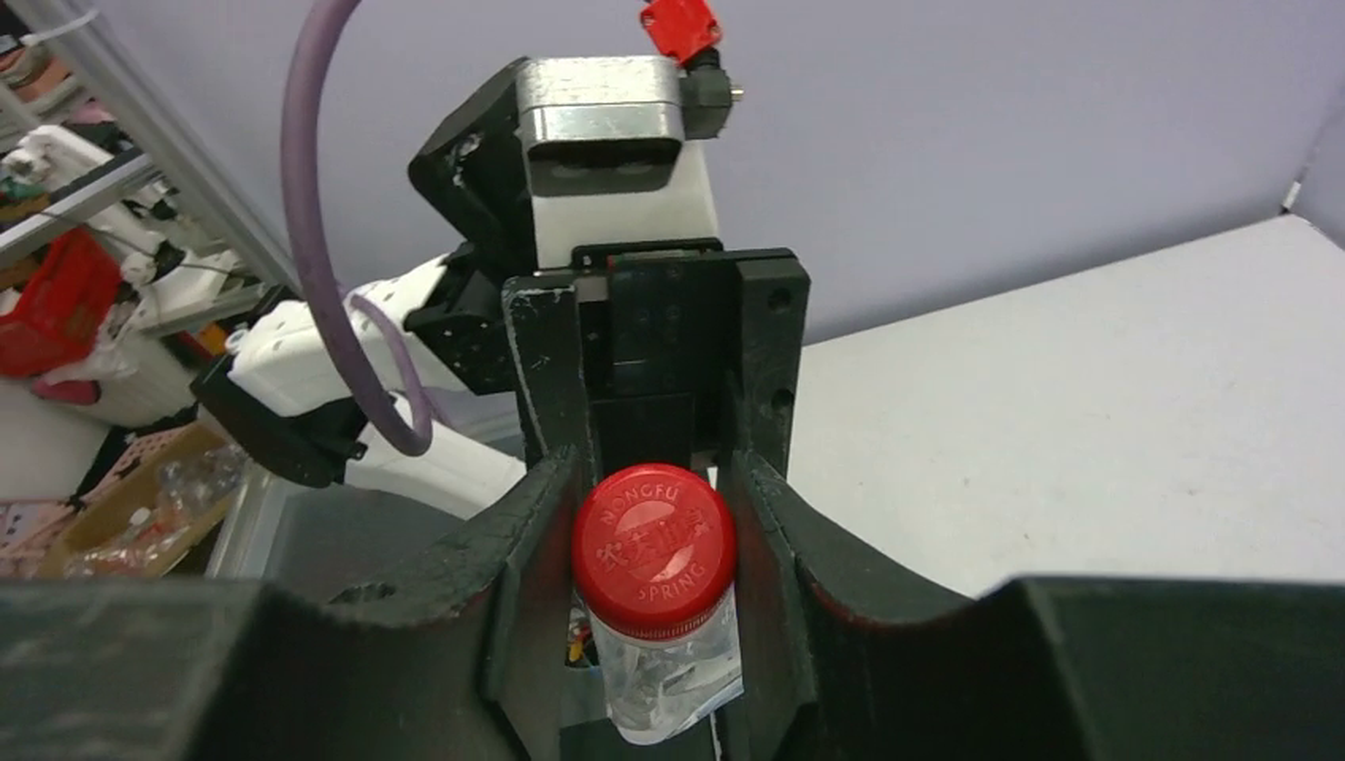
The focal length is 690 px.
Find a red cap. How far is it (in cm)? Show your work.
Position in the image: (655, 539)
Opposite edges: (654, 465), (654, 639)
Size in pixels = 639 - 465 = 174 px
Physical size ≈ 3.2 cm
Depth = focal length * physical size / size in pixels = 690 * 3.2 / 174 = 12.7 cm
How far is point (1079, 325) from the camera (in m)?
0.739
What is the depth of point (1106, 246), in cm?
77.9
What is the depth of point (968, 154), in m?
0.672
